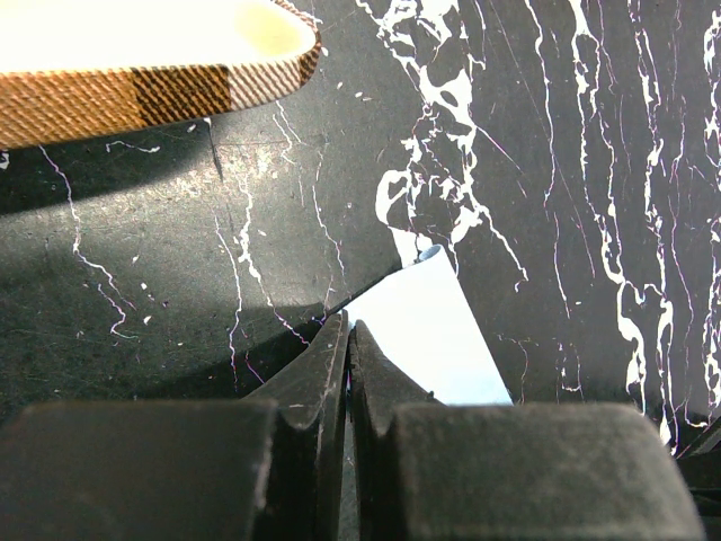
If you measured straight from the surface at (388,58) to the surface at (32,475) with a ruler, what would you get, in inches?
approximately 6.4 inches
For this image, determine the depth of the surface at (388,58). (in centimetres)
approximately 16.0 centimetres
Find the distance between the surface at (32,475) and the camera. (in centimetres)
approximately 3.0 centimetres
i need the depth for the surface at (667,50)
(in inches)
approximately 10.5 inches
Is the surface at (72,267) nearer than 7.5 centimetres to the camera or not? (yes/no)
no
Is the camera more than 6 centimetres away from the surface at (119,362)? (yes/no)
yes
